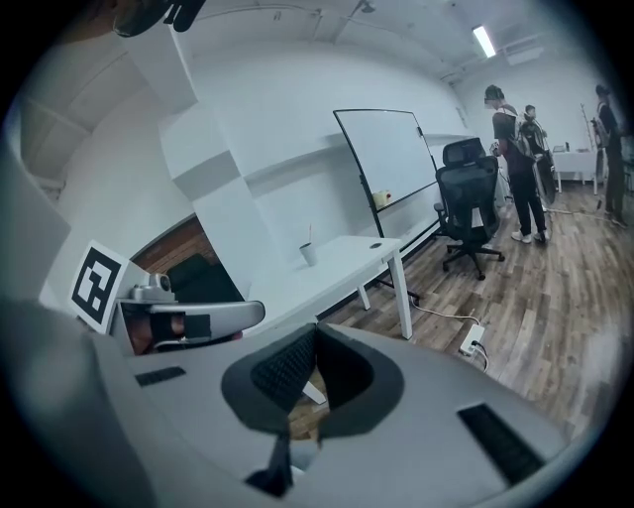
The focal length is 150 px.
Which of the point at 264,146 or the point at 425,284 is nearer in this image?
the point at 264,146

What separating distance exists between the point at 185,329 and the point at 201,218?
42.01 inches

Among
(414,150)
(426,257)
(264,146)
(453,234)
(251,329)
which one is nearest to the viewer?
(251,329)

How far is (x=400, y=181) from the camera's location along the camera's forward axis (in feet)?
3.896

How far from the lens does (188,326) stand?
0.087 metres

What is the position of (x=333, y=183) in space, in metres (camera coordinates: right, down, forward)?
(0.155, -0.643, 1.314)

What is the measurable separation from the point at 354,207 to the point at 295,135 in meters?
0.832

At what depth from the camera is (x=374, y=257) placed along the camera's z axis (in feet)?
2.043

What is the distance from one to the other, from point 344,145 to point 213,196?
44.58 inches

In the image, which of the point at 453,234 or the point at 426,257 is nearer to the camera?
the point at 453,234

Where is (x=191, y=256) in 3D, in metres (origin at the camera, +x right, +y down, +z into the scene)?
(-0.940, 0.031, 0.938)

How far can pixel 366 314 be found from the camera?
127.6 centimetres

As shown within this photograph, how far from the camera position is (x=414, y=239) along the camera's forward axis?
1324mm

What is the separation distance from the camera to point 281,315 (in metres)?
0.510

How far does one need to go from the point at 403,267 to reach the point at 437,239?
77.5cm

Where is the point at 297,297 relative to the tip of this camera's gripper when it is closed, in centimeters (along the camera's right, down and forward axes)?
(-6.9, 12.6, 47.5)

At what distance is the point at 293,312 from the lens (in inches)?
20.58

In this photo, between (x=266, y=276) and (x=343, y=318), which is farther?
(x=343, y=318)

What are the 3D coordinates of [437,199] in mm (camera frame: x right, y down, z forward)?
(1842, -801, 1858)

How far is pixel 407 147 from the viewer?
1.186m

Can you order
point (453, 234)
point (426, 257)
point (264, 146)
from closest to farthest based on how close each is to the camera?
point (264, 146) → point (453, 234) → point (426, 257)

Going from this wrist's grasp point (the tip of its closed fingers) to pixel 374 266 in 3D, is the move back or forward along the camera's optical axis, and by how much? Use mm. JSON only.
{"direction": "forward", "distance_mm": 527}

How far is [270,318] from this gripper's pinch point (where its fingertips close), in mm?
470

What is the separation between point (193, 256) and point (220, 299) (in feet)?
1.242

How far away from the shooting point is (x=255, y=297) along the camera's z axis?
75.1 cm

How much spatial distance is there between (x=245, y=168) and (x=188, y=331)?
3.744 feet

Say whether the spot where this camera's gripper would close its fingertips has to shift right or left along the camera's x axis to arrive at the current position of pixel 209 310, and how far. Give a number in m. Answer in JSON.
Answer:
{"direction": "left", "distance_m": 0.080}
